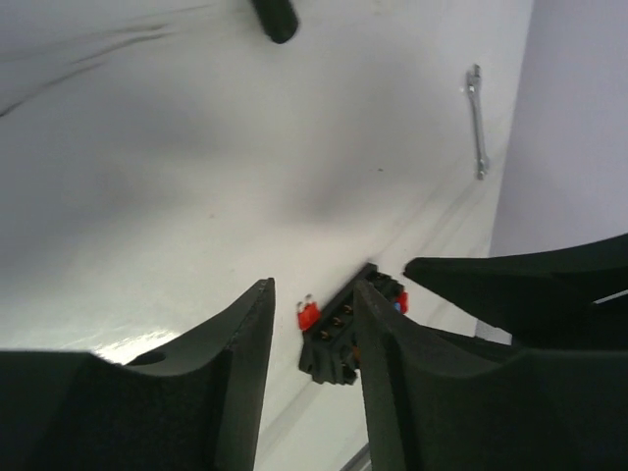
Relative to my fingertips, how far to the side is the box at (337, 335)?
A. left: 22mm B. right: 22mm
B.

The box at (337, 335): how far in front of the fingers, along the direction the hand points?
A. 21mm B. 36mm C. 13mm D. 61mm
B.

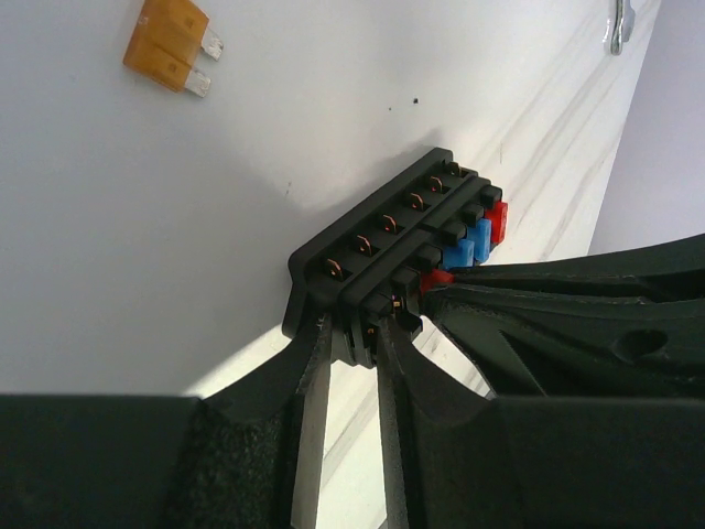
Relative to my fingertips, how far to the side is the loose orange blade fuse at (169, 46)?
A. left: 33mm B. right: 33mm
A.

The loose orange blade fuse at (169, 46): how far in front of the fingers, along the direction the hand points?
12mm

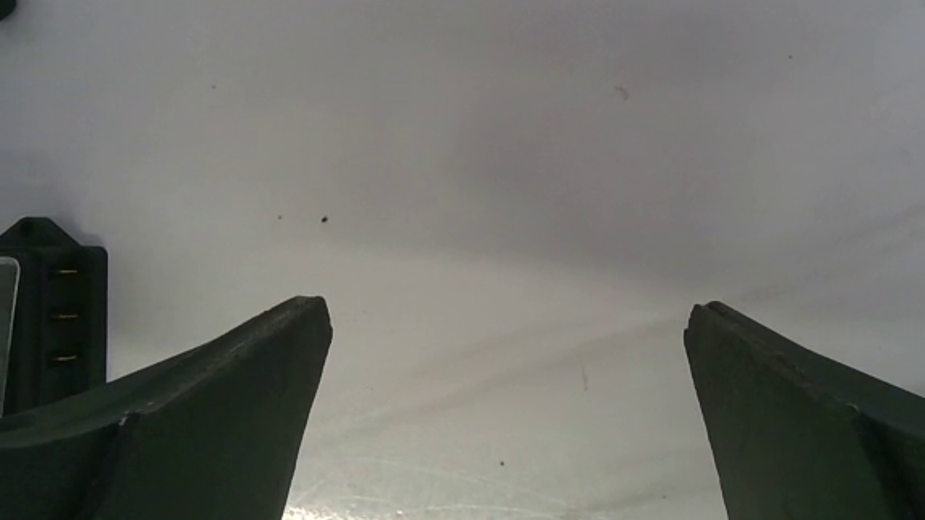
Relative to my fingertips, how far to the side is the fuse box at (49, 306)?
A. right: 154mm B. left: 154mm
B.

The fuse box: how far in front of the fingers, along the direction the hand points?
A. 17mm B. 78mm C. 171mm D. 36mm
D.

